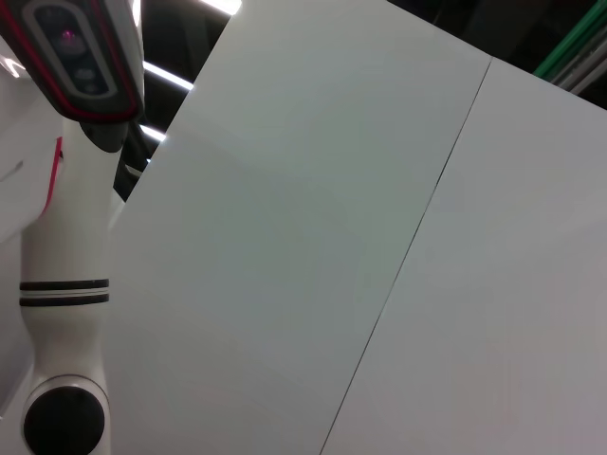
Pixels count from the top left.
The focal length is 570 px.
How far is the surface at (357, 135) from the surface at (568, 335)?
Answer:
431 millimetres.
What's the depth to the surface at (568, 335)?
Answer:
850 millimetres.
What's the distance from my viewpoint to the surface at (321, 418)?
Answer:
783 millimetres.
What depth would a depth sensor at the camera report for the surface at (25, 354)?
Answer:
777 millimetres.
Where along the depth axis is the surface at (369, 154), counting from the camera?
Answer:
880 millimetres.
